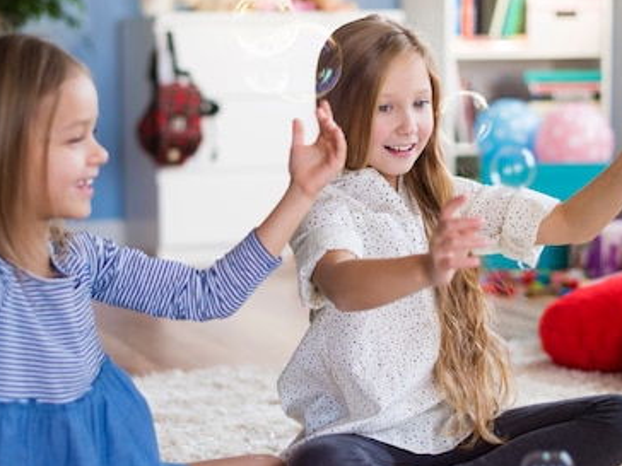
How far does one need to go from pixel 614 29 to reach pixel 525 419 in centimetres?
312

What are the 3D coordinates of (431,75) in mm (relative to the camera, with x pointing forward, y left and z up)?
(1446, -136, 177)

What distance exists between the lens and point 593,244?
3.69m

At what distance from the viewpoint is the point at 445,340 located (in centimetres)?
146

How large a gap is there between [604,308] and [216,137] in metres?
2.00

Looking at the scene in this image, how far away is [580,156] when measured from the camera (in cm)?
365

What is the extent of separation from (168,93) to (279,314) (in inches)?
43.0

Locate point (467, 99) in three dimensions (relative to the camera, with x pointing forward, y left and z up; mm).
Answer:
(4161, -507, 433)

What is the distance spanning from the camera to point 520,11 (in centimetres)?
437

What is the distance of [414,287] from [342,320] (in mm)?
248

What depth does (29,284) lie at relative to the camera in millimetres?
1168

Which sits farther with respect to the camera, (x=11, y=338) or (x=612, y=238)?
(x=612, y=238)

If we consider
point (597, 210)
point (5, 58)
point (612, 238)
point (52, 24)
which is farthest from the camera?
point (52, 24)

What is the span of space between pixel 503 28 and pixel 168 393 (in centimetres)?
254

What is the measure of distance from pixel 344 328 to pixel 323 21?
2.87 metres

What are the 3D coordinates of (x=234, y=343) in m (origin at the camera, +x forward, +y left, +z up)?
(2.74, 0.16, -0.24)

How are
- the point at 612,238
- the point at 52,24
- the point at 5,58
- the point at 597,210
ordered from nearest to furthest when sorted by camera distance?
1. the point at 5,58
2. the point at 597,210
3. the point at 612,238
4. the point at 52,24

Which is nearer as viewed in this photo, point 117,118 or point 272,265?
point 272,265

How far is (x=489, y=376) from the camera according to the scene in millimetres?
1487

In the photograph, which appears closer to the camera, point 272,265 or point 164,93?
point 272,265

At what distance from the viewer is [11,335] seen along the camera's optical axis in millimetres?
1153

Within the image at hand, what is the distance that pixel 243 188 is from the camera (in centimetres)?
411

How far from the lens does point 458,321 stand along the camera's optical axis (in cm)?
147
